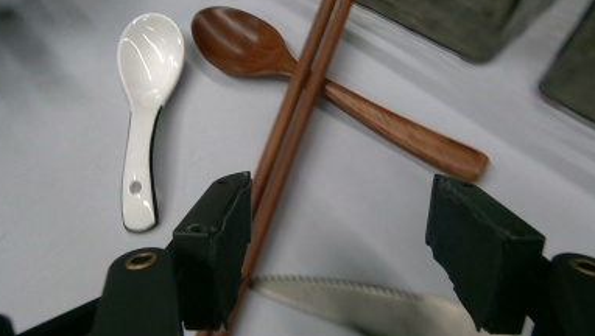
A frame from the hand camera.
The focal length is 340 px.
Straight-line distance, the white ceramic spoon at (142, 101) to the brown wooden spoon at (327, 84): 0.102m.
The distance between the lens and the white ceramic spoon at (142, 101) is 0.188m.
The distance separating the spot at pixel (567, 31) and the spot at pixel (494, 119) is roughly 0.071m.
Comparing the brown wooden spoon at (327, 84) and the serrated knife blade at (374, 305), the smaller distance from the camera belongs to the serrated knife blade.
Measured from the camera, the spot at pixel (486, 66) is 0.174m away.
The range from the camera to the spot at pixel (567, 31) is 0.174m.
